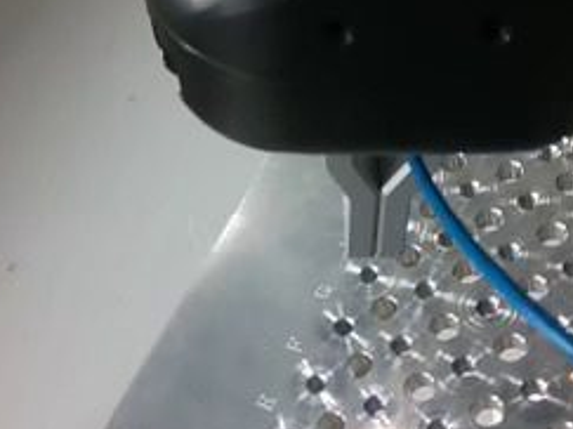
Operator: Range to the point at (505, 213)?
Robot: 231 millimetres
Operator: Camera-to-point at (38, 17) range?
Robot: 407 millimetres
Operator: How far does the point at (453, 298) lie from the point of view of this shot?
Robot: 220 millimetres
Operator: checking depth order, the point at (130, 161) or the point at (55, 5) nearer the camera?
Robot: The point at (130, 161)
